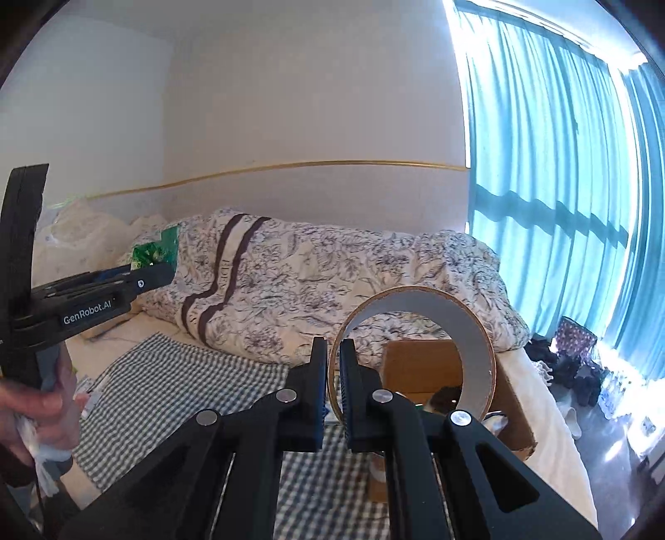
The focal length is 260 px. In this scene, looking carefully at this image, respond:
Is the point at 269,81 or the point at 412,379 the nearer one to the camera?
the point at 412,379

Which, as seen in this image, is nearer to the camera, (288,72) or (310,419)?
(310,419)

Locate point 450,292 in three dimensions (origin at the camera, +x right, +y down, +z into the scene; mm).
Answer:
(328, 36, 661)

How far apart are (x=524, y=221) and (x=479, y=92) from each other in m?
0.792

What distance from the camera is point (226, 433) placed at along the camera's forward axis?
61mm

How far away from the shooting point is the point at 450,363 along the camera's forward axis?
47.6 centimetres

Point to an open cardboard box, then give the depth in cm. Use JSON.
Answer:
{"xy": [420, 366], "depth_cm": 49.2}

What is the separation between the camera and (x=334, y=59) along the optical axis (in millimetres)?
1053

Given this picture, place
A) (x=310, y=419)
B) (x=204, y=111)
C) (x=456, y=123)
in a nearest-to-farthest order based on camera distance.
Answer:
1. (x=310, y=419)
2. (x=456, y=123)
3. (x=204, y=111)

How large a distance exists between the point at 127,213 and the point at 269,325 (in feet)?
4.830

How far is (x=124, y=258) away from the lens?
89.7 centimetres

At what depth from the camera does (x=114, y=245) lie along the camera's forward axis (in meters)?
1.133

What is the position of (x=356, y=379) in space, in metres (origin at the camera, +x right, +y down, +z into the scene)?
(0.009, 0.037, 0.090)

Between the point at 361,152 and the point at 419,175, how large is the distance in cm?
32.4

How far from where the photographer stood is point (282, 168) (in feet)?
4.379

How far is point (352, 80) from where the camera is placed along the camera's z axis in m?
1.086

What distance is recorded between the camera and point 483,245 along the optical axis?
2.915ft

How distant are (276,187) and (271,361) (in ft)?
3.446
